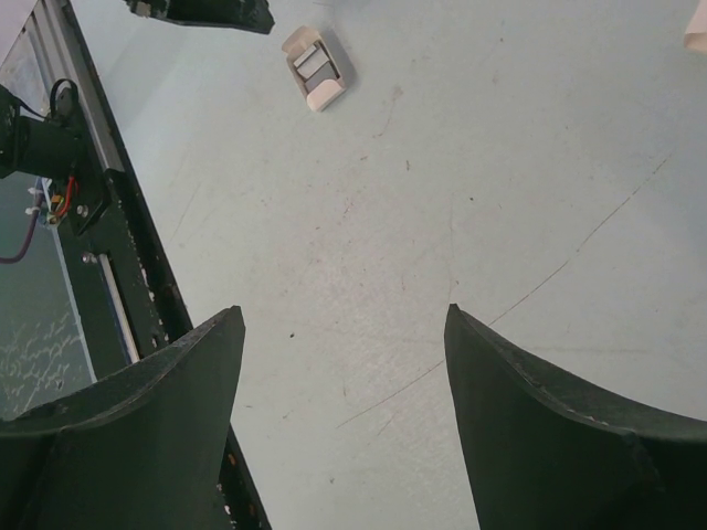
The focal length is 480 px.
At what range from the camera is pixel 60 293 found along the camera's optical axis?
22.07 inches

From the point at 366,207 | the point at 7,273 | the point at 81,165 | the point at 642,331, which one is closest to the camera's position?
the point at 642,331

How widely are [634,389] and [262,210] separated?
0.960ft

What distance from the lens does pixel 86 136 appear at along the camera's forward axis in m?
0.556

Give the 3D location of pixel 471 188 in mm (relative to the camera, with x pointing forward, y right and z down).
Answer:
(304, 75, -49)

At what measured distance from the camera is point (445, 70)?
323 mm

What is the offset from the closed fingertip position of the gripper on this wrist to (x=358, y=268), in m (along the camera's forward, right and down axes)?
(0.193, 0.007, -0.014)

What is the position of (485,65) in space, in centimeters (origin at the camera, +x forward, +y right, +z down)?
(30.7, 8.5, -12.9)

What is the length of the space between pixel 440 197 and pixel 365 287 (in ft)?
0.267

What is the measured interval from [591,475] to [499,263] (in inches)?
9.28

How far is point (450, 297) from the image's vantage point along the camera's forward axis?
0.995ft

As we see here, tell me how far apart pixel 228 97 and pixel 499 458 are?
42.1cm

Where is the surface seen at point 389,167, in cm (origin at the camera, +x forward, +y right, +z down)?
(33.8, 2.5, -6.9)

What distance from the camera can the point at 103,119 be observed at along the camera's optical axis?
56.0cm

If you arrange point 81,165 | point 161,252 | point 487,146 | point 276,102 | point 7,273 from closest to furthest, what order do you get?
point 487,146 → point 276,102 → point 161,252 → point 81,165 → point 7,273

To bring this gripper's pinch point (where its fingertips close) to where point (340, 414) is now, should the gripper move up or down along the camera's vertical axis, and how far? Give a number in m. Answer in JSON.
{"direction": "down", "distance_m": 0.089}

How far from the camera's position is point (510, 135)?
0.293m

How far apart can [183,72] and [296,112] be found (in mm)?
170

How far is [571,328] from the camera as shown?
263 millimetres

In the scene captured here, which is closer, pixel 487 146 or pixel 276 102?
pixel 487 146

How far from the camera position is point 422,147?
0.326 metres

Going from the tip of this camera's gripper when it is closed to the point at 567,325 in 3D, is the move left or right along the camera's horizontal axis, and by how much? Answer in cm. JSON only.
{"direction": "right", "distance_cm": 12.2}

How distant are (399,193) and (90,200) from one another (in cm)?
39.0

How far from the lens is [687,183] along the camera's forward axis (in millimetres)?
242

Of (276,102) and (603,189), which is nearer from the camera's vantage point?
(603,189)

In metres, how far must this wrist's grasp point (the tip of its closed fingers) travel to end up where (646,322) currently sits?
0.182

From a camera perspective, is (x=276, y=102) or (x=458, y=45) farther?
(x=276, y=102)
